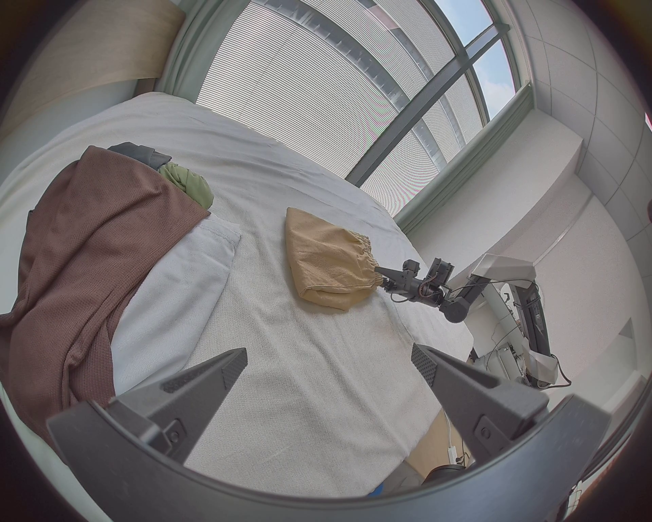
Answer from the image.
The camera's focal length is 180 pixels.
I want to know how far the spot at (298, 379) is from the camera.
roughly 209 millimetres

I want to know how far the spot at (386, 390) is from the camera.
roughly 279 millimetres

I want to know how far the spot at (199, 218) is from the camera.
roughly 230 millimetres

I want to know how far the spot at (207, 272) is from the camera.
roughly 205 millimetres

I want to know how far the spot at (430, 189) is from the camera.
roughly 1634 millimetres

